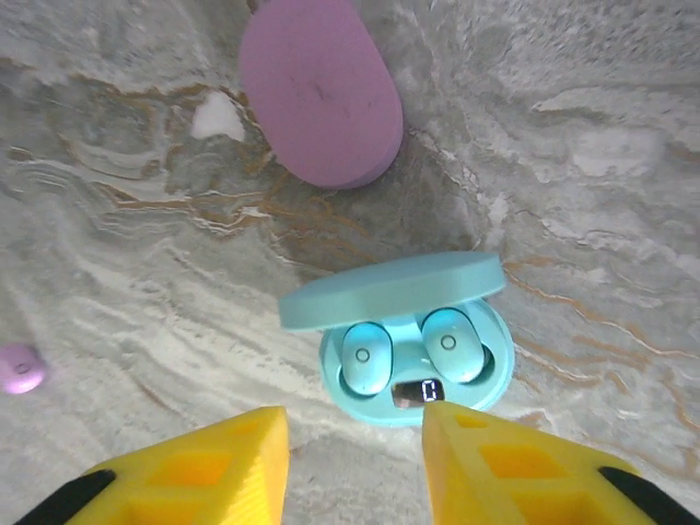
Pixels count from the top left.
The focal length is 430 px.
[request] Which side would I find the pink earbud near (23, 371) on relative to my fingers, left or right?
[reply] The lateral correction needed for the pink earbud near (23, 371) is to the left.
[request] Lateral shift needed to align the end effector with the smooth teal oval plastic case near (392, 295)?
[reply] The arm's lateral step to align the jaws with the smooth teal oval plastic case near (392, 295) is 0.8 centimetres right.
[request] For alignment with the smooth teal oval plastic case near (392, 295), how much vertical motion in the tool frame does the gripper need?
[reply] To line the gripper up with the smooth teal oval plastic case near (392, 295) in its own frame, it must move 2.5 centimetres up.
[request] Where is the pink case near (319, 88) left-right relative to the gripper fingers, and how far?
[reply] Centering the tool tip on the pink case near (319, 88) calls for a sideways translation of 1.0 centimetres left.
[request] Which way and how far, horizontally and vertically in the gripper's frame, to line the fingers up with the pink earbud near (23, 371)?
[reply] To center the pink earbud near (23, 371) on the tool axis, the gripper moves 13.6 centimetres left and 4.3 centimetres down.
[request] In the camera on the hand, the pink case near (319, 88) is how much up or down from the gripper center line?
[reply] The up/down offset of the pink case near (319, 88) from the tool axis, in the gripper's own frame, is 6.5 centimetres up.
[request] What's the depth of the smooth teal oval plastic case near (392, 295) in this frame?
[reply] By my estimate, the smooth teal oval plastic case near (392, 295) is 9.3 centimetres from the camera.
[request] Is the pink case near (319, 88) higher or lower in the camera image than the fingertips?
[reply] The pink case near (319, 88) is higher in the camera image.
